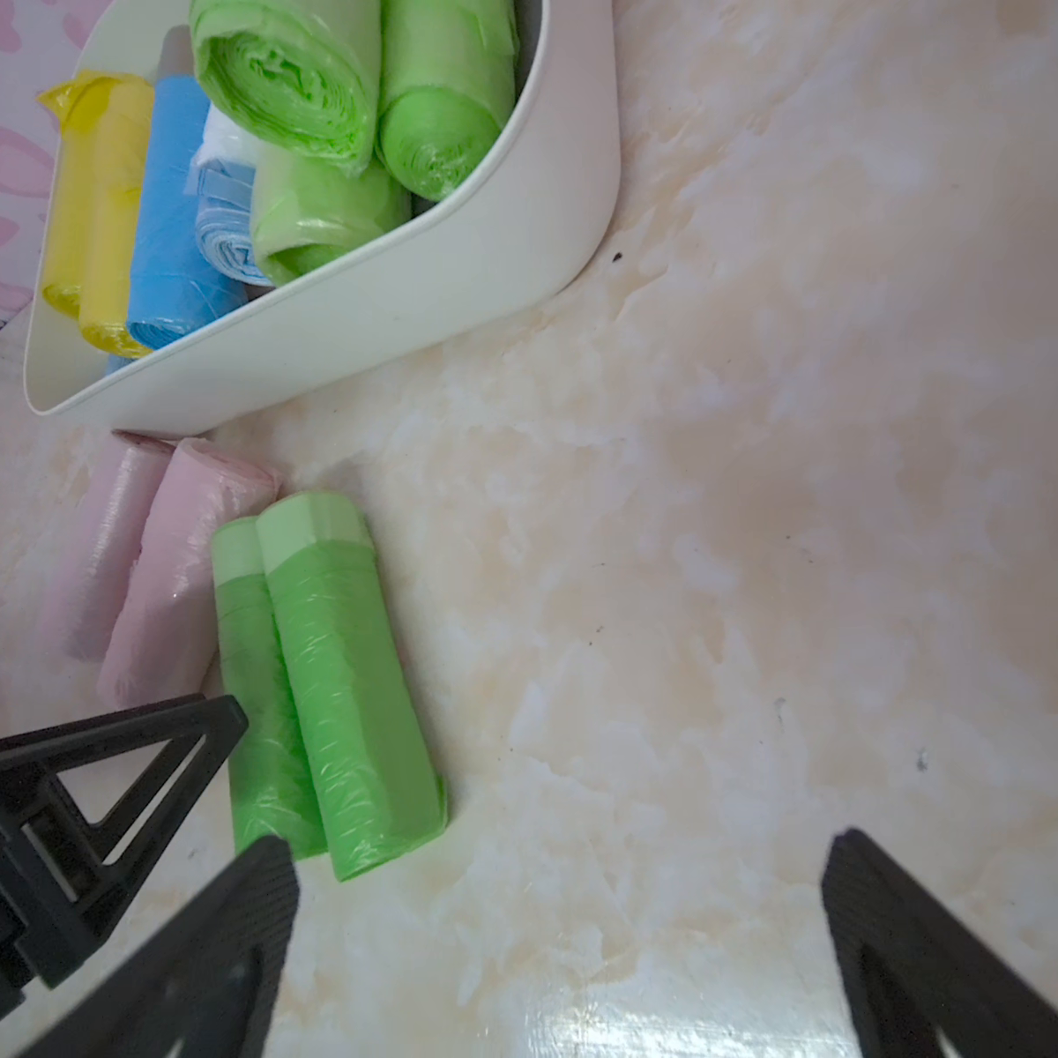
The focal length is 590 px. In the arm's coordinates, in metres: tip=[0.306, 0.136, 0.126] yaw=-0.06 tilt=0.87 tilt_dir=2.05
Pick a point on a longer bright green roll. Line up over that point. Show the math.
Longer bright green roll: at (287, 56)
Where the gripper would land: (738, 783)
Offset right in the image ≈ -0.087 m
Offset up in the image ≈ 0.197 m
Image right, in the arm's axes = (cos(yaw), sin(yaw)) = (cos(-0.06), sin(-0.06)) = (0.998, -0.060)
Image up, in the arm's axes = (-sin(yaw), cos(yaw)) = (0.060, 0.998)
Move = offset right · image right + offset up · image up = -0.087 · (0.998, -0.060) + 0.197 · (0.060, 0.998) = (-0.075, 0.202) m
Goal = tip + move = (0.306, 0.136) + (-0.075, 0.202) = (0.231, 0.338) m
Distance to move = √((-0.075)² + 0.202²) = 0.215 m
Lined up before the move (within 0.02 m)? 0.215 ≥ 0.02, so no
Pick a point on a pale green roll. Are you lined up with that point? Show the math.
Pale green roll: at (317, 211)
Where the gripper would land: (738, 783)
Offset right in the image ≈ -0.108 m
Offset up in the image ≈ 0.178 m
Image right, in the arm's axes = (cos(yaw), sin(yaw)) = (cos(-0.06), sin(-0.06)) = (0.998, -0.060)
Image up, in the arm's axes = (-sin(yaw), cos(yaw)) = (0.060, 0.998)
Move = offset right · image right + offset up · image up = -0.108 · (0.998, -0.060) + 0.178 · (0.060, 0.998) = (-0.097, 0.184) m
Goal = tip + move = (0.306, 0.136) + (-0.097, 0.184) = (0.209, 0.320) m
Distance to move = √((-0.097)² + 0.184²) = 0.208 m
Lined up (within 0.02 m)? 0.208 ≥ 0.02, so no
